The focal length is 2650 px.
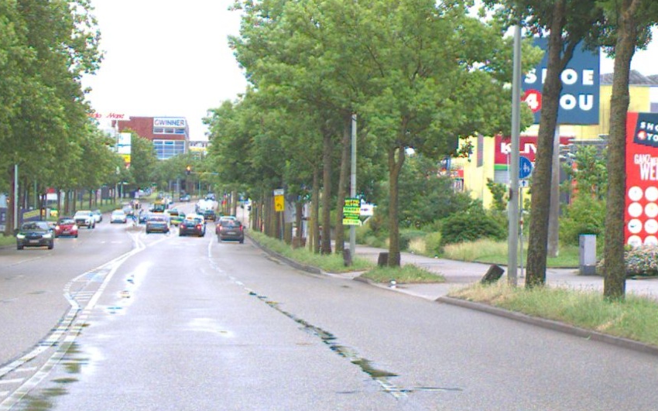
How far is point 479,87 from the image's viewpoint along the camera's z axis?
6723cm

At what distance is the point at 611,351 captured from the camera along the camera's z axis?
94.5 feet

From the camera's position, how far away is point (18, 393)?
71.6 ft

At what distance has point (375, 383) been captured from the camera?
919 inches

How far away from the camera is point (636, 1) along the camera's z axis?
38099mm

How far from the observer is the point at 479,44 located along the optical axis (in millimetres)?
67953

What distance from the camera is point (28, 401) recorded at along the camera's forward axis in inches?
822

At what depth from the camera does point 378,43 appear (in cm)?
6832

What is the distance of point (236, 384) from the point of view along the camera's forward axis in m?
23.2
